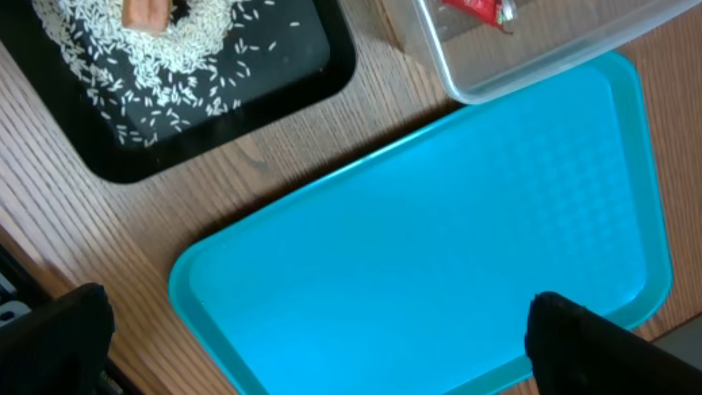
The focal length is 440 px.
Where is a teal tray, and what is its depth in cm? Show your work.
Pixel: (360, 292)
Edges: (225, 371), (653, 167)
Apparent size = sqrt((653 - 225)^2 + (371 - 167)^2) = 474 px
Actual size: about 41.4 cm
Depth = focal length * actual size / apparent size = 440 * 41.4 / 474 = 38.4 cm
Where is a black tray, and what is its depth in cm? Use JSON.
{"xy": [296, 79], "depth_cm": 31.5}
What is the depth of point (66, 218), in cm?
32.7
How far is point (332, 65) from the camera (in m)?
0.312
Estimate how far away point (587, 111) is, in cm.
36.2
